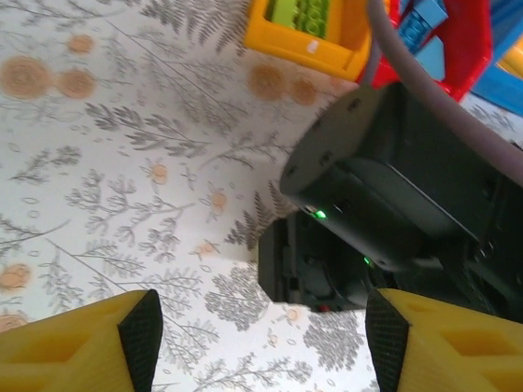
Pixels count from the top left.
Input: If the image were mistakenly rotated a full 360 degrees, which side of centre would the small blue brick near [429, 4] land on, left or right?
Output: right
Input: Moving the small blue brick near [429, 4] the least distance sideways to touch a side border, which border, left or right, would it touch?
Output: right
